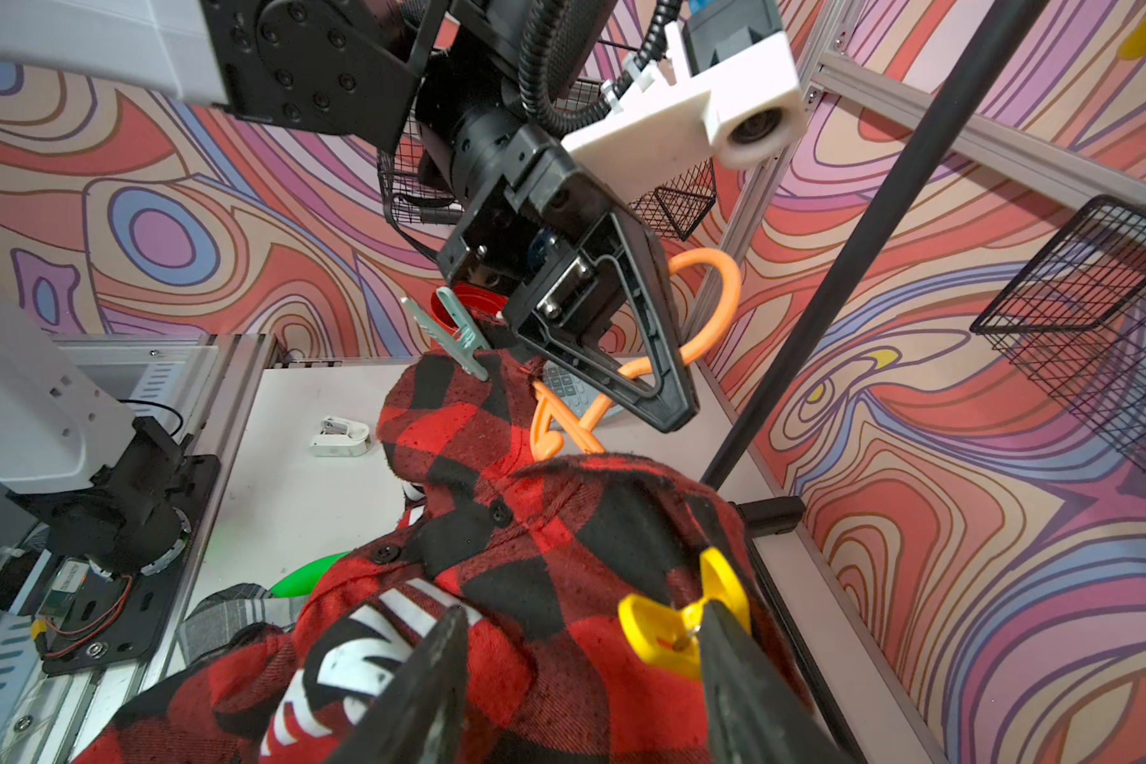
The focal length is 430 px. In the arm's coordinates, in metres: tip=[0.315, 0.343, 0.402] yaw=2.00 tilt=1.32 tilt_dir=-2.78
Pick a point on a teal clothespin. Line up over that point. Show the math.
Teal clothespin: at (468, 367)
Going straight down, the gripper lands: below the image
Error right in the image: about -0.059 m
Error up in the image: about 0.150 m
Image right, in the arm's axes = (cos(yaw), sin(yaw)) = (cos(2.00), sin(2.00)) = (-0.416, 0.909)
Image up, in the arm's axes = (-sin(yaw), cos(yaw)) = (-0.909, -0.416)
Move = error right * image right + error up * image up = -0.059 * (-0.416, 0.909) + 0.150 * (-0.909, -0.416) = (-0.112, -0.116) m
New position = tip + move = (0.315, 0.343) + (-0.112, -0.116) = (0.203, 0.227) m
Length of the move = sqrt((-0.112)^2 + (-0.116)^2) = 0.161 m
Lined up before moving (within 0.02 m)? 0.161 >= 0.02, so no
